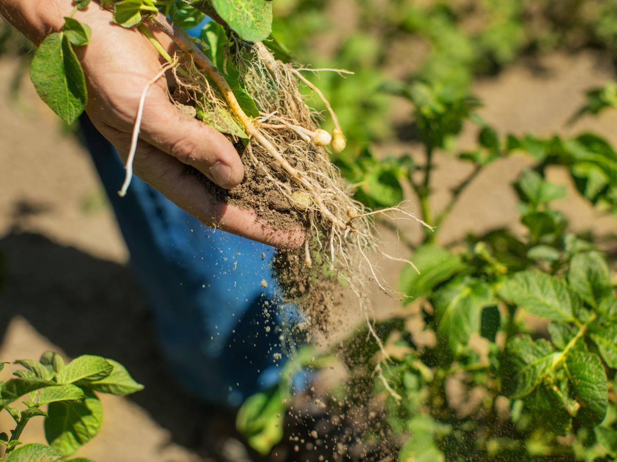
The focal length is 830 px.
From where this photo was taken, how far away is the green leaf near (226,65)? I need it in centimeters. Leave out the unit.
52.1

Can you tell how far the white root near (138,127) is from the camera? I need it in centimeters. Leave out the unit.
46.3

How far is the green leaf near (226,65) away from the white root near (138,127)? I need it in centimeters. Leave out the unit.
8.6

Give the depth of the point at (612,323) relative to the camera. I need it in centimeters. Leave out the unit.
51.5

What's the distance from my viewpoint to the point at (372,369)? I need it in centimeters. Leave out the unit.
58.0

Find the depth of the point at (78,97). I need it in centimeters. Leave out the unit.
45.8

